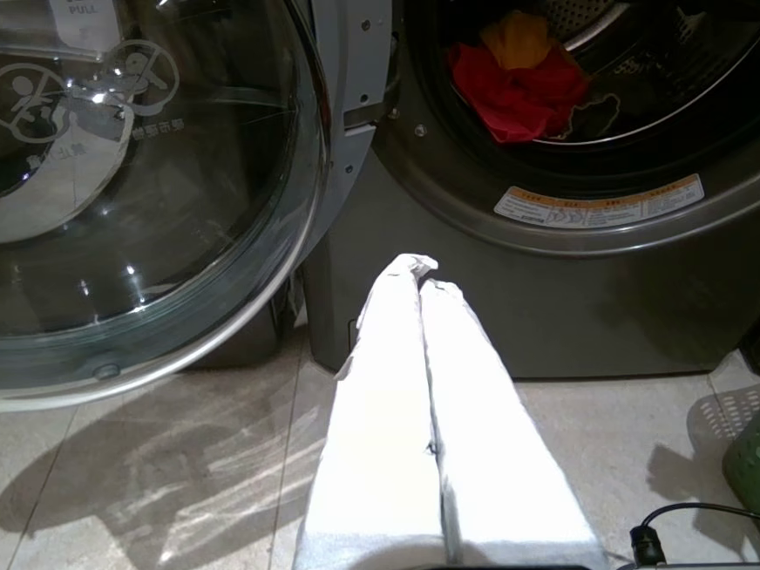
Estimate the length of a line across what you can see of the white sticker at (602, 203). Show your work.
Physical span ≈ 23.6 cm
Edge pixels: (494, 211), (704, 197)
Span in pixels = √((704 - 494)² + (211 - 197)²) = 210 px
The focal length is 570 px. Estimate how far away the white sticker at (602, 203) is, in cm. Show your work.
Depth = focal length × physical span / span in pixels = 570 × 23.6 / 210 = 64.1 cm
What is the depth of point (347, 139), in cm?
49.3
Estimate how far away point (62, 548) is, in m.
0.729
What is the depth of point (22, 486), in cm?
78.4
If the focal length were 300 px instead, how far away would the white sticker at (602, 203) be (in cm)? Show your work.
Depth = focal length × physical span / span in pixels = 300 × 23.6 / 210 = 33.7 cm
